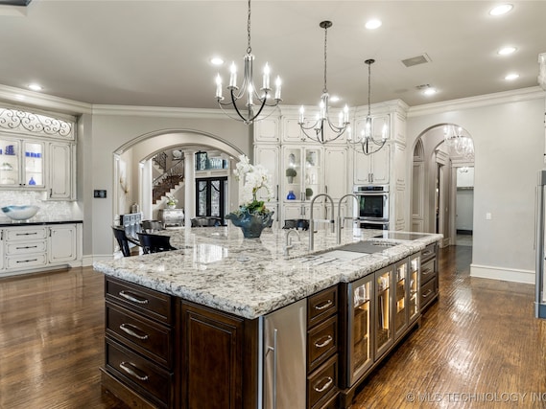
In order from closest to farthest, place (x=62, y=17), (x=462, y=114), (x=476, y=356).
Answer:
(x=476, y=356)
(x=62, y=17)
(x=462, y=114)

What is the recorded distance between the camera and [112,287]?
200 centimetres

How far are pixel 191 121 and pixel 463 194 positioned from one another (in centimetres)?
1070

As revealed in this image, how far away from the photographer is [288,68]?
170 inches

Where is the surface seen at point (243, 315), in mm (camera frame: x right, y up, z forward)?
(-120, -451, 1301)

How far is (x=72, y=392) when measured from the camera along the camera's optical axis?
2.15 meters

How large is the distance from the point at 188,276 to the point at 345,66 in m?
3.64

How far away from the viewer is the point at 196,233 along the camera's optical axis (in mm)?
3803

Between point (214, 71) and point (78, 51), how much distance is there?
1.63m

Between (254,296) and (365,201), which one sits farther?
(365,201)

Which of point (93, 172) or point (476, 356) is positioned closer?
point (476, 356)

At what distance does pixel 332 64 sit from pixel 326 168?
2.35 m

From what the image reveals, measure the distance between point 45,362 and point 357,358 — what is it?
2385mm

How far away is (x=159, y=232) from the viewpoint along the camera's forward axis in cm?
398

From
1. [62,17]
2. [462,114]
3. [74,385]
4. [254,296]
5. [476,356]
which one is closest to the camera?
[254,296]

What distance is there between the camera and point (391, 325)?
2492mm

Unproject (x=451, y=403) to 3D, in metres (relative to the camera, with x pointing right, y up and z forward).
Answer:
(1.13, -1.27, 2.03)

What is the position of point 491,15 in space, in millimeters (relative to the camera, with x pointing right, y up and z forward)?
(2070, 1788, 3025)

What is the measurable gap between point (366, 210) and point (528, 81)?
122 inches

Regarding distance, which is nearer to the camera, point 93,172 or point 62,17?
point 62,17

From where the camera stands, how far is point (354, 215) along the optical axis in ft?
19.8

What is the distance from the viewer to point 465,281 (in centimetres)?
514

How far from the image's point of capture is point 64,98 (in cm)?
575
